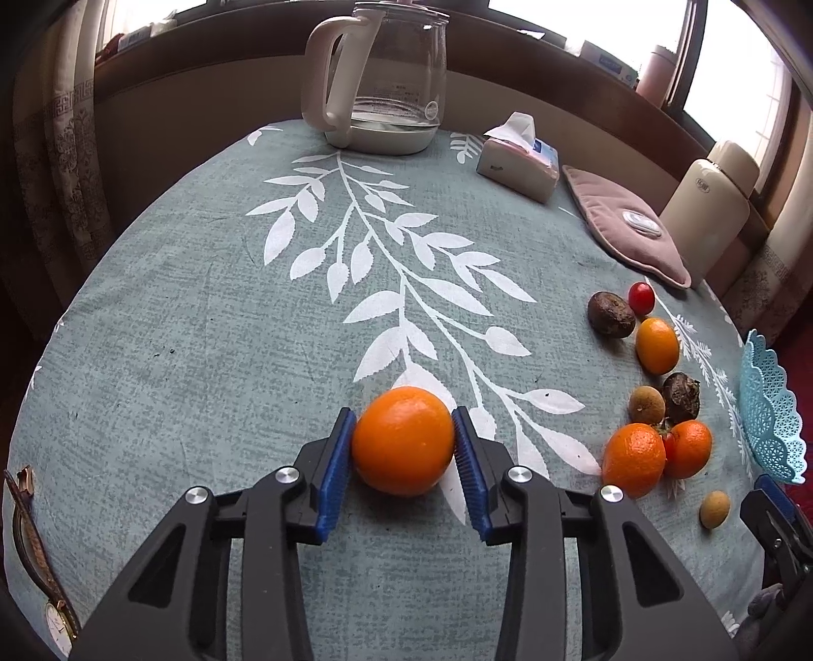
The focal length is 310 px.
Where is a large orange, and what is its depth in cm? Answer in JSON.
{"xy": [404, 440], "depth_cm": 9.9}
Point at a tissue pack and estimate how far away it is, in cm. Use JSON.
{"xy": [518, 159], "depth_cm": 29.1}
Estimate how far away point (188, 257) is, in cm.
15.7
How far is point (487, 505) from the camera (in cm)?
7.1
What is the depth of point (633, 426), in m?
0.123
